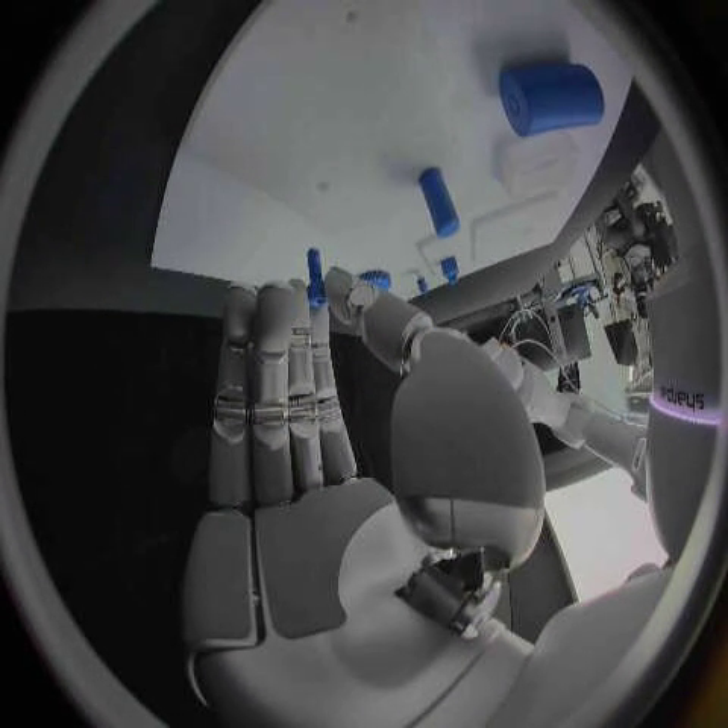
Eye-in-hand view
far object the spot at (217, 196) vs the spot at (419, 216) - the spot at (419, 216)
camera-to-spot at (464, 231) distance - 19.7 cm
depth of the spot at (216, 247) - 12.9 cm
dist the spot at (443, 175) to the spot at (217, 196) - 15.7 cm
